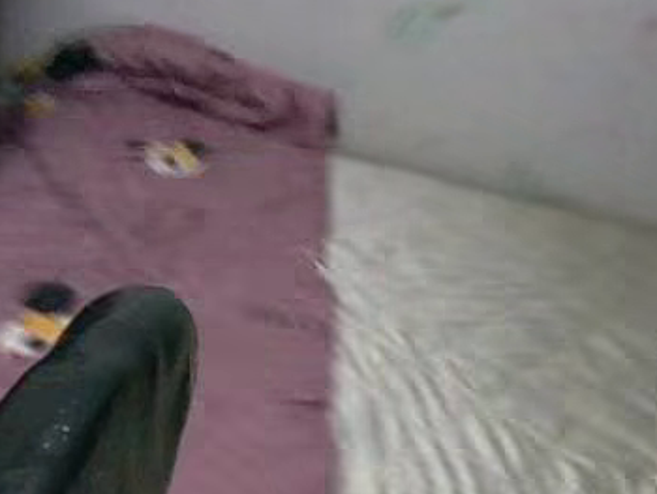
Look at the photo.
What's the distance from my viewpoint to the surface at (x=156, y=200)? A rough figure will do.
102 centimetres
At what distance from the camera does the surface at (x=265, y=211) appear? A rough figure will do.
107 centimetres
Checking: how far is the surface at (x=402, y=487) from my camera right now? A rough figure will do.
68 centimetres
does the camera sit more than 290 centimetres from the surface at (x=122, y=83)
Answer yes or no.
no
